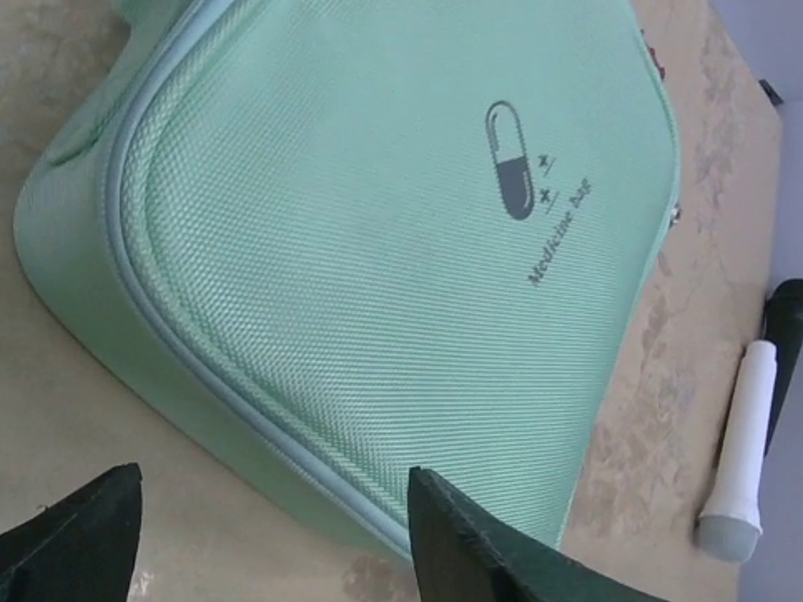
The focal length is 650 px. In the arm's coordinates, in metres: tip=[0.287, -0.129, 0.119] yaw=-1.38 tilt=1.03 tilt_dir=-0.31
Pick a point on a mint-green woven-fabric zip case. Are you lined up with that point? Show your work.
Mint-green woven-fabric zip case: at (351, 215)
Going straight down, the gripper lands at: (97, 442)
Gap right in the picture ≈ 0.033 m
Gap up in the picture ≈ 0.068 m
Picture right, in the arm's axes = (cos(yaw), sin(yaw)) = (cos(-1.38), sin(-1.38)) = (0.190, -0.982)
Picture up, in the arm's axes = (-sin(yaw), cos(yaw)) = (0.982, 0.190)
Move = gap right * picture right + gap up * picture up = 0.033 * (0.190, -0.982) + 0.068 * (0.982, 0.190) = (0.073, -0.019) m
Goal = tip + move = (0.287, -0.129) + (0.073, -0.019) = (0.360, -0.148) m
Distance to move = sqrt(0.073^2 + (-0.019)^2) = 0.075 m
Lined up (within 0.02 m)? 0.075 >= 0.02, so no
